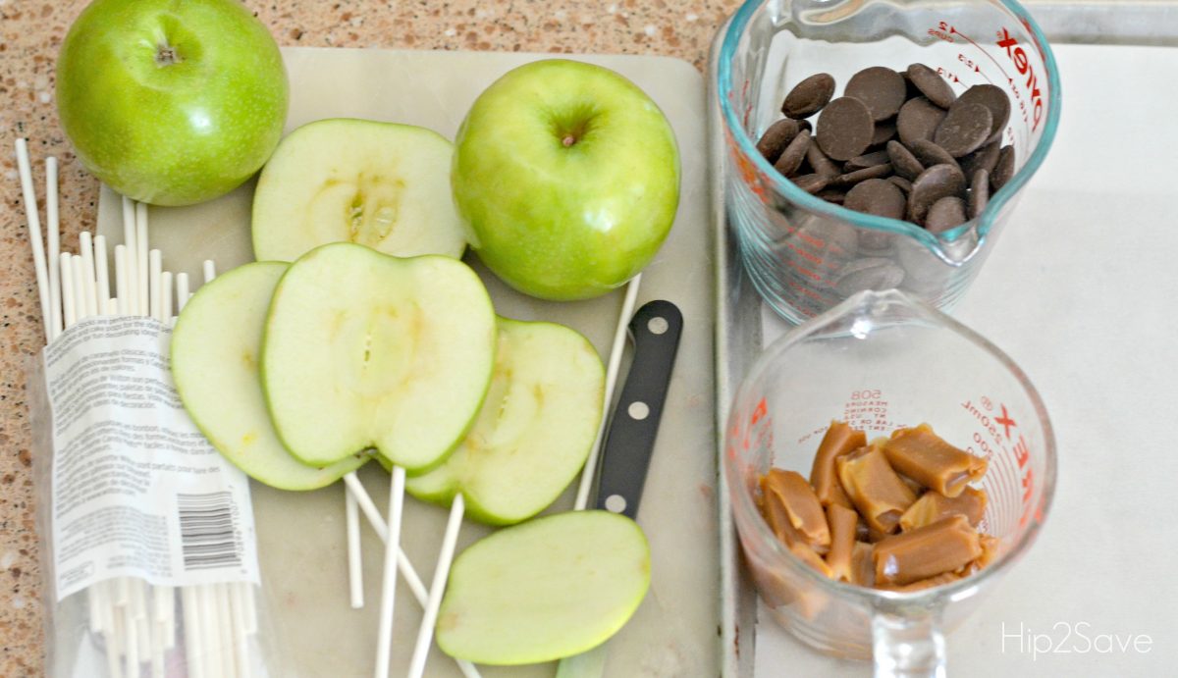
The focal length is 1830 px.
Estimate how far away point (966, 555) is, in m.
0.553
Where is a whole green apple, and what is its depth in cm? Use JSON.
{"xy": [564, 179], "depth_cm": 59.5}
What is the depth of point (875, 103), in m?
0.626
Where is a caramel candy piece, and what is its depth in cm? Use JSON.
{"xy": [926, 551], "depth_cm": 55.5}
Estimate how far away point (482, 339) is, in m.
0.604
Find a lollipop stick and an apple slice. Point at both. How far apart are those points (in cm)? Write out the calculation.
Lollipop stick: pixel (609, 389), depth ≈ 63.0 cm
Apple slice: pixel (377, 355), depth ≈ 60.6 cm
Gap in the image plane ≈ 7.8 cm
Depth gap = 63.0 - 60.6 = 2.4 cm
Distance = sqrt(gap in the image plane^2 + depth gap^2) = sqrt(7.8^2 + 2.4^2) = 8.2 cm
